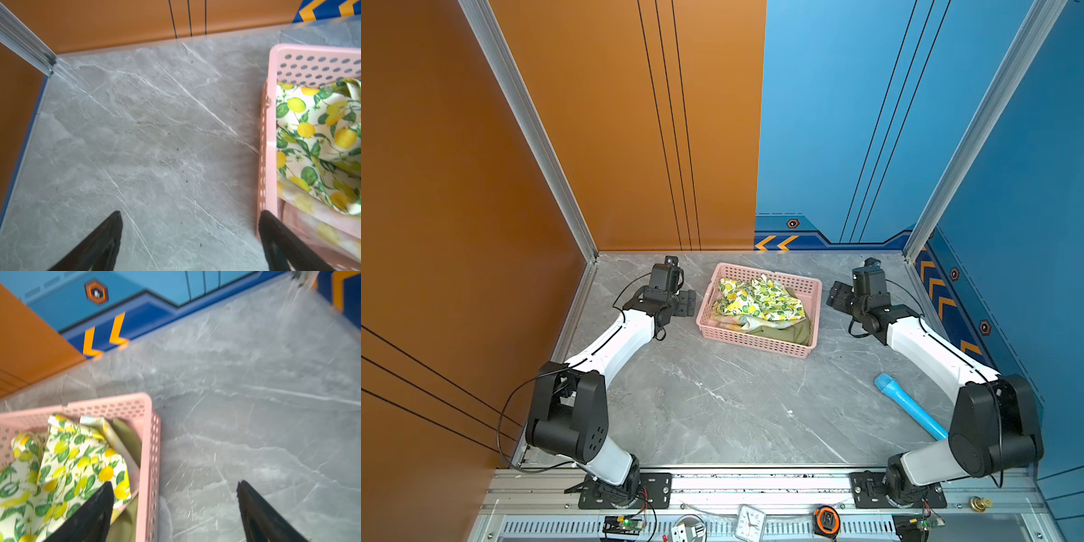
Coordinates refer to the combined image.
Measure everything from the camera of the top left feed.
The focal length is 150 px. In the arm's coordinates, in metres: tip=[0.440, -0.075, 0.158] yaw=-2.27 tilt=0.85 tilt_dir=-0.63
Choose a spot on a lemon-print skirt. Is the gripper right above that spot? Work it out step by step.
Lemon-print skirt: pixel (331, 131)
Spot straight below the gripper: (199, 206)
Gap right in the picture ≈ 0.185 m
Gap up in the picture ≈ 0.089 m
Picture right, in the arm's axes = (cos(yaw), sin(yaw)) = (cos(-2.27), sin(-2.27)) = (-0.644, -0.765)
Picture up, in the arm's axes = (-sin(yaw), cos(yaw)) = (0.765, -0.644)
Move = gap right × picture right + gap up × picture up = 0.185 × (-0.644, -0.765) + 0.089 × (0.765, -0.644) = (-0.051, -0.199) m
New position = tip + move = (0.440, -0.075) + (-0.051, -0.199) = (0.389, -0.274) m
Length of the move = √((-0.051)² + (-0.199)²) = 0.205 m
Lined up (within 0.02 m)? 0.205 ≥ 0.02, so no
